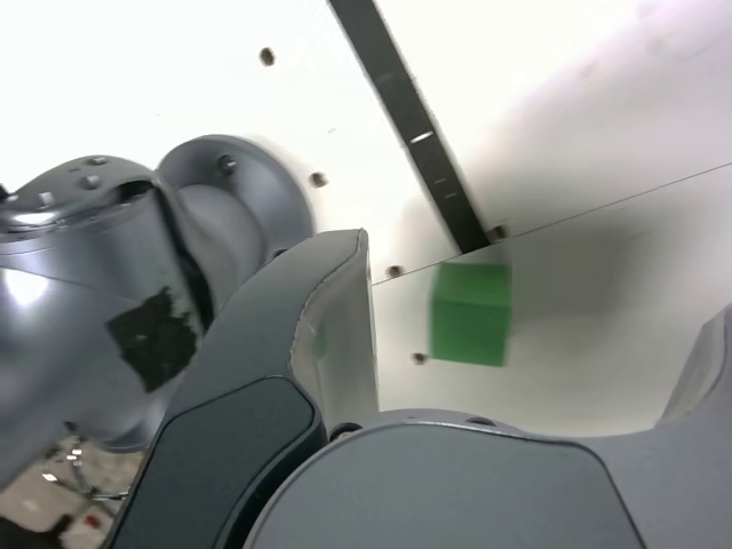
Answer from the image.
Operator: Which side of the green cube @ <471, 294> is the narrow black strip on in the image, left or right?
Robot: Left.
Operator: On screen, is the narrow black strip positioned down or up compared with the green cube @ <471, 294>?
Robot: Up.
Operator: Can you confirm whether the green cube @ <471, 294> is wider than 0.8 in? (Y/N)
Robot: Y.
